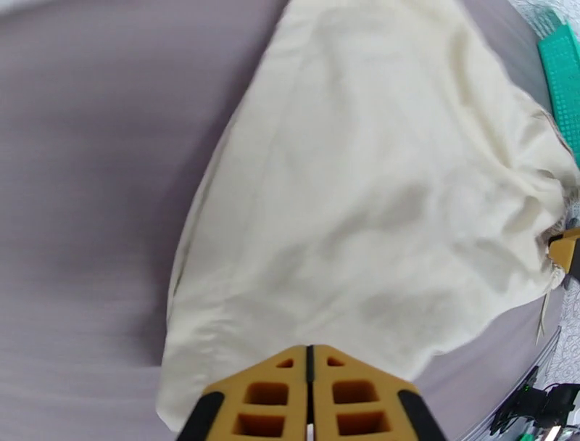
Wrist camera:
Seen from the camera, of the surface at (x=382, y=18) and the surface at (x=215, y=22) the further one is the surface at (x=382, y=18).
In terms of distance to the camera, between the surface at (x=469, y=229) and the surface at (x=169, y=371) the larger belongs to the surface at (x=469, y=229).
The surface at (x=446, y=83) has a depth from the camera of 20.2 cm.
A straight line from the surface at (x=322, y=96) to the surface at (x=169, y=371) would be 16.9 cm long.
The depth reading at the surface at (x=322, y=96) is 16.4 cm.
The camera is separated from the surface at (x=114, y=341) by 11.6 cm.
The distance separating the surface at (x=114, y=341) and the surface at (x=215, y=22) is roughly 17.3 cm.
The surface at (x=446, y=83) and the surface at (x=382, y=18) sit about 7.1 cm from each other.
